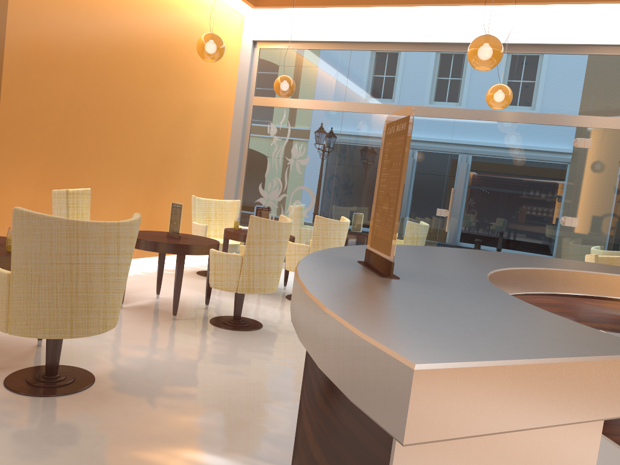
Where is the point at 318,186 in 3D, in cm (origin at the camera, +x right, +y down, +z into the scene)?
(12, -70, 819)

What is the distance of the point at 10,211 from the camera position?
526 centimetres

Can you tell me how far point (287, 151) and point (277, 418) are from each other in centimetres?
585

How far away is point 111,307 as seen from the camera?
300cm

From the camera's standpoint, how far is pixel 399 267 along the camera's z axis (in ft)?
4.93

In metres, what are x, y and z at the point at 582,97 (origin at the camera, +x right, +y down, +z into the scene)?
(3.43, -1.70, 6.76)

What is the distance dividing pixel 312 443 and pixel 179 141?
22.7 feet

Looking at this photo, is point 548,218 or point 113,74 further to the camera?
point 548,218

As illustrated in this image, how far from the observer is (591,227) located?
6754 millimetres

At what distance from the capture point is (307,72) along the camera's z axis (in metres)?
8.21

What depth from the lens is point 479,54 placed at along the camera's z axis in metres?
4.49

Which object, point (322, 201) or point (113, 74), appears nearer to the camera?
point (113, 74)

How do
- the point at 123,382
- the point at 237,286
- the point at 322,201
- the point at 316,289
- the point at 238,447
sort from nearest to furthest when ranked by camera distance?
the point at 316,289 < the point at 238,447 < the point at 123,382 < the point at 237,286 < the point at 322,201

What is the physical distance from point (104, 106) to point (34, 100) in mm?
929

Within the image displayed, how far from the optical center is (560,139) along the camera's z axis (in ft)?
22.5

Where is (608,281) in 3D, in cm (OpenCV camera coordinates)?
(123, 20, 221)

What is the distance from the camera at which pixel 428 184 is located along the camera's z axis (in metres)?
7.54

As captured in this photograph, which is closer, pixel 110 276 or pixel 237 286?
pixel 110 276

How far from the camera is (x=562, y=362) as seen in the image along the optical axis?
74 cm

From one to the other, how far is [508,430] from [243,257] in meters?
3.83

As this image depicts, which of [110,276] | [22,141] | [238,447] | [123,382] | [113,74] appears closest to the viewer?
[238,447]

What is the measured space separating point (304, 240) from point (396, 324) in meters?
7.49

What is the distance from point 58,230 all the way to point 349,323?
7.55ft
